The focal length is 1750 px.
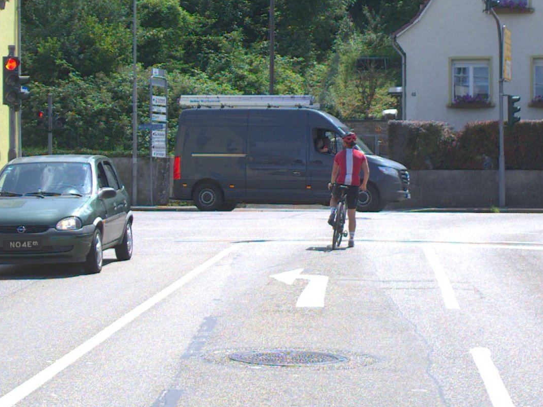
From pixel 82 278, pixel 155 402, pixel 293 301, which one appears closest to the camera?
pixel 155 402

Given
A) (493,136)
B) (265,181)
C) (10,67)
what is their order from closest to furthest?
1. (10,67)
2. (265,181)
3. (493,136)

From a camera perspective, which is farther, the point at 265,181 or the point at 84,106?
the point at 84,106

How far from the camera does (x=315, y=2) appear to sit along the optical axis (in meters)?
75.6

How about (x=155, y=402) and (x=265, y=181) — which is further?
(x=265, y=181)

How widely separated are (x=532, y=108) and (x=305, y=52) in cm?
2572

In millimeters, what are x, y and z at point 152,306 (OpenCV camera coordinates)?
(-1120, 963, 16409)

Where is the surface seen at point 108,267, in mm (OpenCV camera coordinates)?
(-1940, 762, 20811)

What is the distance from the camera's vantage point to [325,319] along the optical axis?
15490 millimetres

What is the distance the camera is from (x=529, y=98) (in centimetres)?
5548

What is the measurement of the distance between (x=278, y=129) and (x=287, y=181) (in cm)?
133

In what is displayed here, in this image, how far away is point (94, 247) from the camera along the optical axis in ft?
67.3

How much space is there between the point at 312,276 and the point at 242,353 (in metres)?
7.18

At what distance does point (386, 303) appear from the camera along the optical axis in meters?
17.1

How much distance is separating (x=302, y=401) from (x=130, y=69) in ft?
156

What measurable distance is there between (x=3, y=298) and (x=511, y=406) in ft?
25.6

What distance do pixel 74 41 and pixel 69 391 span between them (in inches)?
1872

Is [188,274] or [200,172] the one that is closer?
[188,274]

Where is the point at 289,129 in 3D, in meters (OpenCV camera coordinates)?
(0.45, -1.84, 43.55)

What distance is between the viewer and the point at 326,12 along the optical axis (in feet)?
248

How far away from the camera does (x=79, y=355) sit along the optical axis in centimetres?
1260

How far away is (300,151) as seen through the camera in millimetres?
43333

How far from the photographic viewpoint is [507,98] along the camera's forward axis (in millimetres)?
55616
